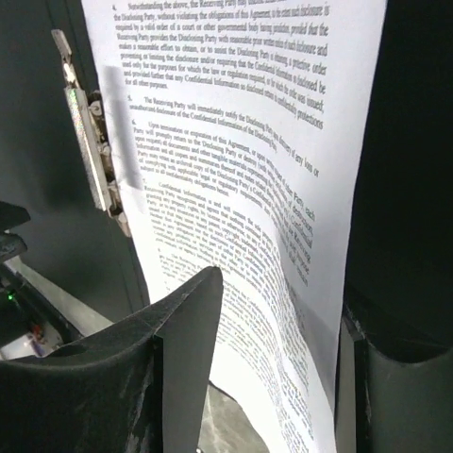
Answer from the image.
Robot, how far are your fingertips from the metal clip at pixel <86, 110>?
[A] 154 mm [B] 101 mm [C] 235 mm
A

